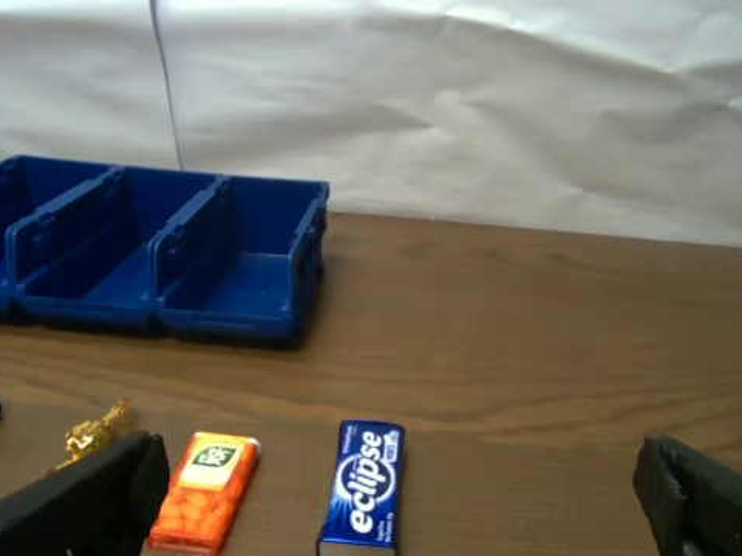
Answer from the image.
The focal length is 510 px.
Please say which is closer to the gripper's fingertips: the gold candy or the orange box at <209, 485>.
the orange box

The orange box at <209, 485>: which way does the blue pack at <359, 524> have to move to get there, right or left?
left

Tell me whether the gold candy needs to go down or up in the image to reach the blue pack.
down

